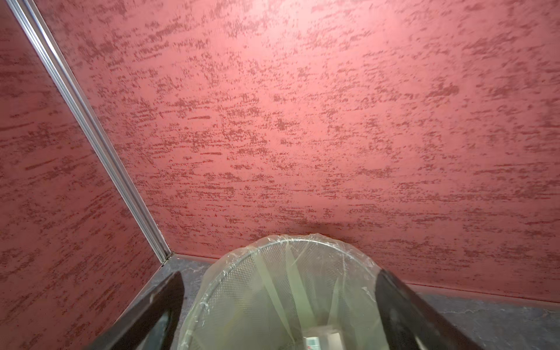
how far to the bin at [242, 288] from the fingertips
28.0 cm
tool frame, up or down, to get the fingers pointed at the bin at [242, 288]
down
